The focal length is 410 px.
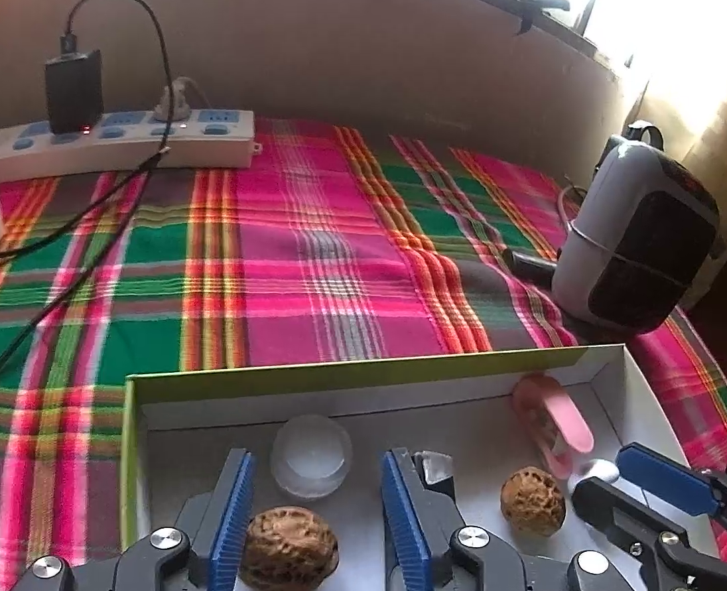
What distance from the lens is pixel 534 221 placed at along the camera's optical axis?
377 mm

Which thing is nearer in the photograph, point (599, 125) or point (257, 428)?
point (257, 428)

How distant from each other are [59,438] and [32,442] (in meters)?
0.013

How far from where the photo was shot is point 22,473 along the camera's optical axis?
10.2cm

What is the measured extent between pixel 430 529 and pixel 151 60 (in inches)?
18.31

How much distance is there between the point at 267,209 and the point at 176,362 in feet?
0.442

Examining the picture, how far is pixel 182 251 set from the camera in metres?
0.210

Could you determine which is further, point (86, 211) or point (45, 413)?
point (86, 211)

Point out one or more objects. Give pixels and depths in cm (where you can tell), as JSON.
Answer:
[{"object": "grey heater", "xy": [636, 229], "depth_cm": 21.0}, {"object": "clear round lid", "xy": [311, 458]}, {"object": "brown walnut", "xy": [289, 546], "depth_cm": 9.3}, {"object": "pink clip", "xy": [560, 425], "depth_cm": 15.8}, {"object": "charger", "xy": [75, 93], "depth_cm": 23.4}, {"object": "plaid cloth", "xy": [251, 249], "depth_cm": 22.4}]

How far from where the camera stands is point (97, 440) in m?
0.123

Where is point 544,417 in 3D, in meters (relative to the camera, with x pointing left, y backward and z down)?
(-0.083, -0.167, 0.052)

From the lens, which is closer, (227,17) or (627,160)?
(627,160)

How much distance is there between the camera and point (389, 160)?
378mm

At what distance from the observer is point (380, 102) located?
455 mm

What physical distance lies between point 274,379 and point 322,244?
124mm

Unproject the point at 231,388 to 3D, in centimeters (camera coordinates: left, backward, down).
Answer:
(4.3, -12.8, 3.0)

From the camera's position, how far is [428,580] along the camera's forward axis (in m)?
0.065

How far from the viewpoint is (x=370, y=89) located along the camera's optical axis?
0.442 meters
